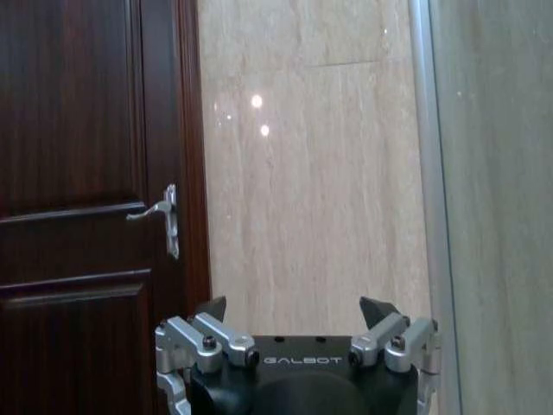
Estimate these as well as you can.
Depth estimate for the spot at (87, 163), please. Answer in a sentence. The range from the camera to the spot at (87, 163) is 30.8 inches.
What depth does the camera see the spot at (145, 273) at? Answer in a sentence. Seen from the camera, the spot at (145, 273) lies at a depth of 30.4 inches.
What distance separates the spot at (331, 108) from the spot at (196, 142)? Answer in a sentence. The actual distance between the spot at (331, 108) and the spot at (196, 142) is close to 13.1 inches.
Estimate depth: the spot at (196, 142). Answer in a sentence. The image puts the spot at (196, 142) at a depth of 26.2 inches.
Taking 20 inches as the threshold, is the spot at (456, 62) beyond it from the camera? Yep.
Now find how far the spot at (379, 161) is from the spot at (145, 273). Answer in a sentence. The distance separating the spot at (145, 273) and the spot at (379, 161) is roughly 26.1 inches.
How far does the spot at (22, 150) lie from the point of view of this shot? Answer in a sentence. The camera is separated from the spot at (22, 150) by 30.9 inches.
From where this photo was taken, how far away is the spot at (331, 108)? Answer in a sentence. The range from the camera to the spot at (331, 108) is 27.0 inches.
